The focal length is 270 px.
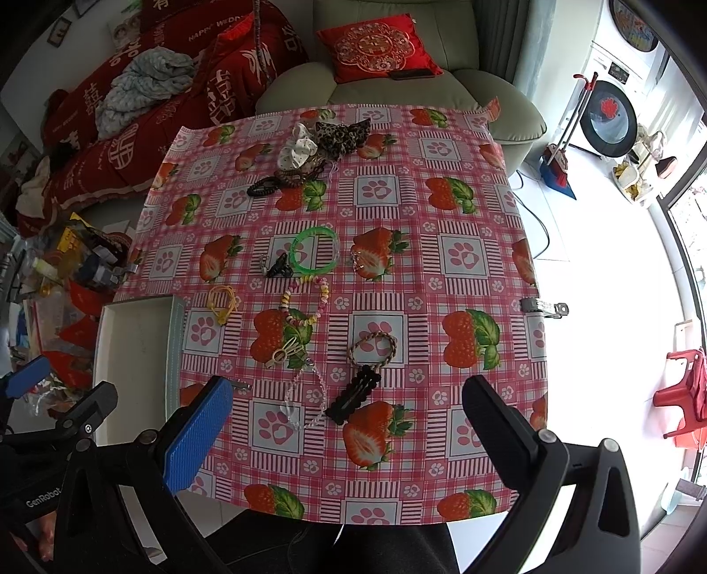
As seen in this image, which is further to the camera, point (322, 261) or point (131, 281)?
point (131, 281)

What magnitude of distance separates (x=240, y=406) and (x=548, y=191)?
1.61 metres

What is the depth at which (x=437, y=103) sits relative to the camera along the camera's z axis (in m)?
0.64

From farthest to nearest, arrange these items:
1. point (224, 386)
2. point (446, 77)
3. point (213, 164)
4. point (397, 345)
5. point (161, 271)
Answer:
point (446, 77), point (213, 164), point (161, 271), point (397, 345), point (224, 386)

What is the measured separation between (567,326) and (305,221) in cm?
109.0

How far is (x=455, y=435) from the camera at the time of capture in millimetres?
293

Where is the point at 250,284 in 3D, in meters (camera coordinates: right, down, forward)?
(-0.143, -0.025, 0.388)

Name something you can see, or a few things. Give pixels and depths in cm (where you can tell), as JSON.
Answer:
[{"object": "yellow cord bracelet", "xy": [222, 300]}, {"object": "black hair clip", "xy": [355, 395], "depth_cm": 31.6}, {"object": "braided band", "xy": [372, 348]}, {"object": "candy-bead bracelet", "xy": [305, 300]}, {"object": "green bangle", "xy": [314, 250]}, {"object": "white shallow box", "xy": [132, 353], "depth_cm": 36.2}]

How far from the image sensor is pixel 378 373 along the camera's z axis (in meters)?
0.32

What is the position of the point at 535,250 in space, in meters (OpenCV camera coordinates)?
(0.831, -0.226, 0.973)

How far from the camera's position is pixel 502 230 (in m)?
0.38

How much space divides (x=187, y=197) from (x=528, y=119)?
3.286 feet

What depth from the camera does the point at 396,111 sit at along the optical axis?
1.661ft

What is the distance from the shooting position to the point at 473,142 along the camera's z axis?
456 mm

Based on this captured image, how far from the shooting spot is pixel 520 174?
3.686 ft

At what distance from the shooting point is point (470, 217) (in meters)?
0.40

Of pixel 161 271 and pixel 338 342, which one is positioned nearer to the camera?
pixel 338 342

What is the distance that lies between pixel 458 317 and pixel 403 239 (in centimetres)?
13.7
